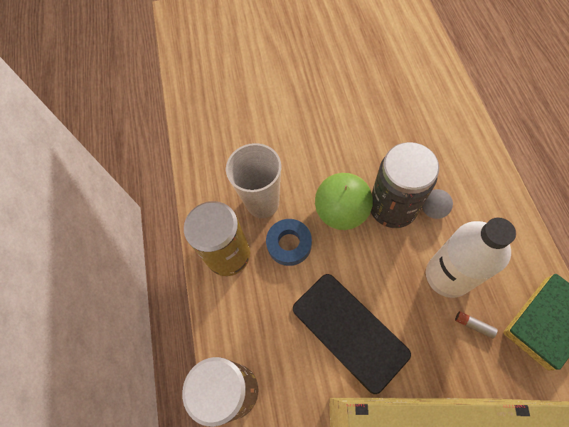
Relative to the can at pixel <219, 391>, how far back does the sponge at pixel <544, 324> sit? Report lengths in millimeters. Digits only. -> 97
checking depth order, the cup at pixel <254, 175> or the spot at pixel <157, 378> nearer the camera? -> cup at pixel <254, 175>
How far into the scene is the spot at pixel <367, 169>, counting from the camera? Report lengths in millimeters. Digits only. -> 652
